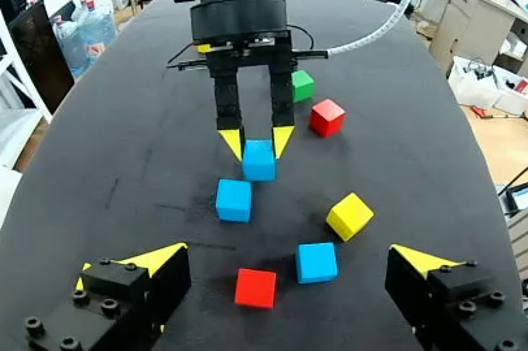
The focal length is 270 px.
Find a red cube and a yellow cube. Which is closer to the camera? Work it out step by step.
Red cube: pixel (328, 116), depth ≈ 32.1 cm
Yellow cube: pixel (347, 217), depth ≈ 24.3 cm
Depths: 24.3 < 32.1
Closer: yellow cube
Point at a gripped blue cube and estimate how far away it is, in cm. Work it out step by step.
Location: (258, 156)
Edge pixels: (258, 139), (258, 181)
Size in the image = 181 − 139 = 42 px
Actual size ≈ 4.2 cm
Distance = focal length × actual size / size in the image = 270 × 4.2 / 42 = 27.0 cm
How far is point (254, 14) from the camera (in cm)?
15.8
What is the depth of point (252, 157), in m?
0.266
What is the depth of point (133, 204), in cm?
26.2
